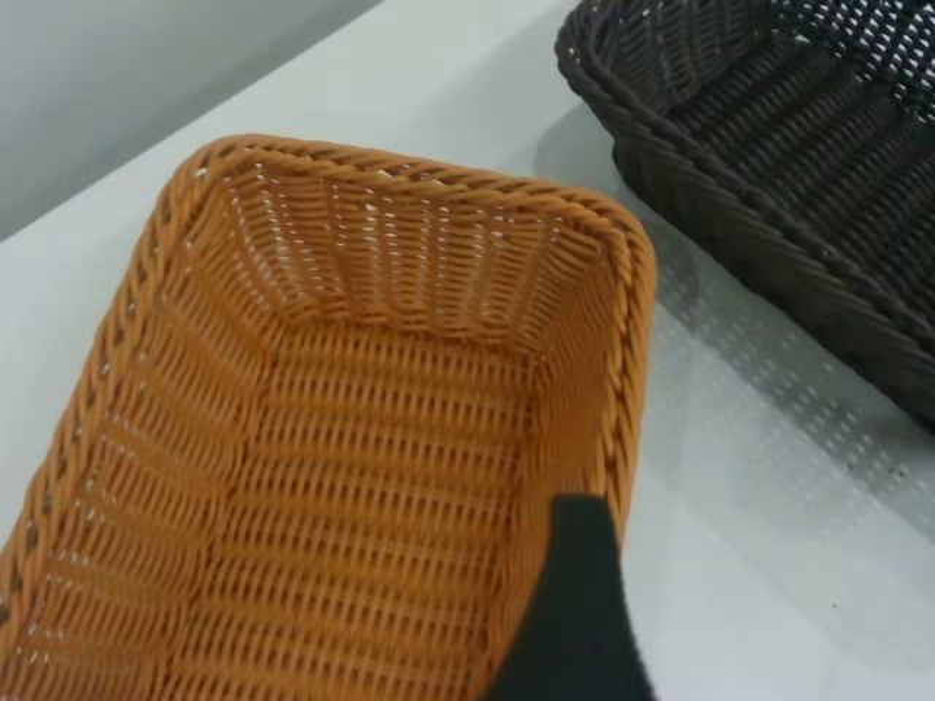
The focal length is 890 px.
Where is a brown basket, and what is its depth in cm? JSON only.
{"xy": [365, 468], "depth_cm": 38.1}
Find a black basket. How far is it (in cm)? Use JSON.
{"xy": [789, 161], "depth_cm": 45.2}
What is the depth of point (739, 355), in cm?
41.1
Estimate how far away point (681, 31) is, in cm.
44.7
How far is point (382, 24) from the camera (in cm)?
50.1
